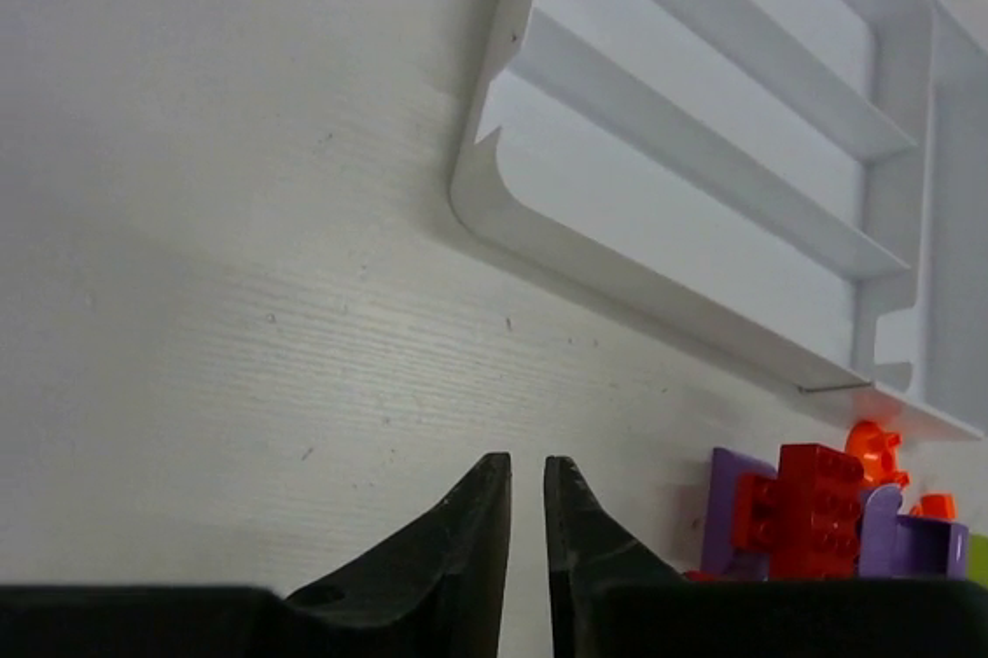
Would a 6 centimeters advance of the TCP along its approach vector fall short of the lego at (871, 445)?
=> yes
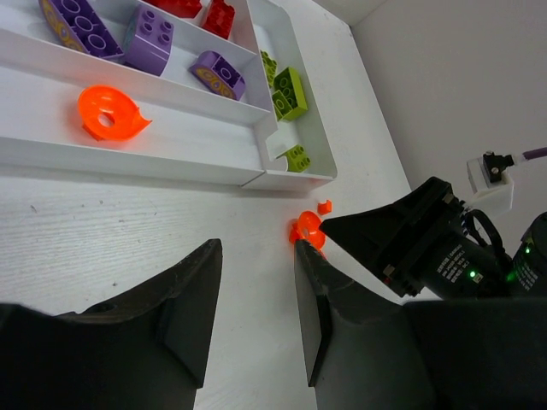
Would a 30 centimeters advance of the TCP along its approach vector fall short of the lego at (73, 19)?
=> no
